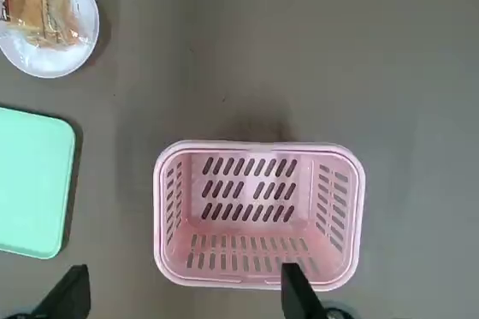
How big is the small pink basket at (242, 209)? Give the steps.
Actual size ≈ 27.4 cm
Edge pixels: (154, 212), (361, 218)
Size in pixels = √((361 - 154)² + (218 - 212)²) = 207 px
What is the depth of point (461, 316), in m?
0.593
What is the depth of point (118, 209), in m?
0.605
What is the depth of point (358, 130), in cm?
56.1
